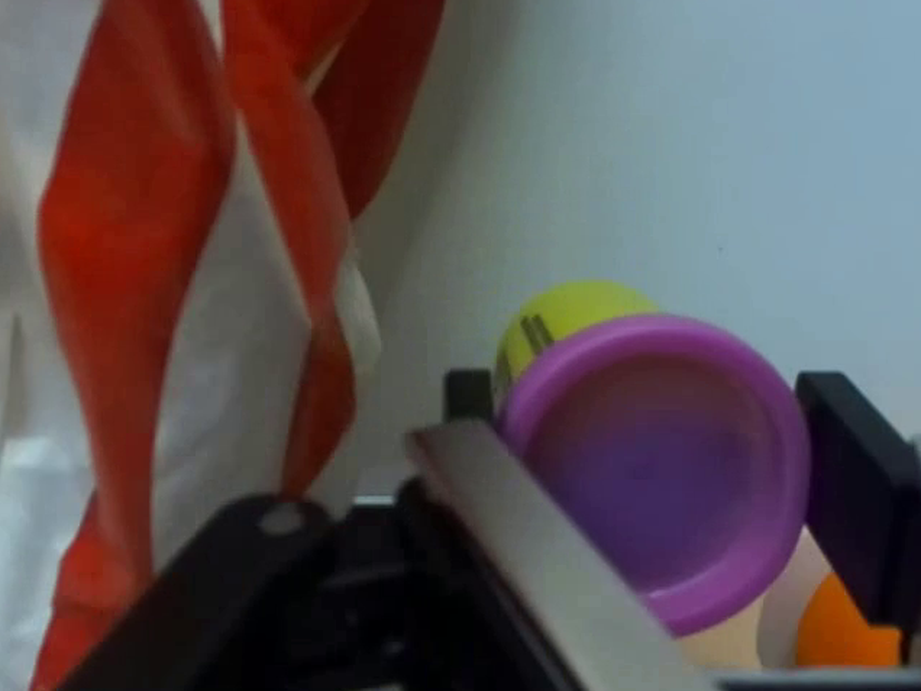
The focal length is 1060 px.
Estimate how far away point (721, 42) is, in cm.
22.5
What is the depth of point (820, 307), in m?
0.244
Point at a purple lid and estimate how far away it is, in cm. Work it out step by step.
Position in the image: (653, 422)
Endpoints: (577, 333), (781, 569)
Size in the image = sqrt((781 - 577)**2 + (569 - 333)**2) = 312 px
Physical size ~ 4.7 cm
Depth = focal length * physical size / size in the image = 1060 * 4.7 / 312 = 16.0 cm
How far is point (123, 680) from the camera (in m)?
0.090
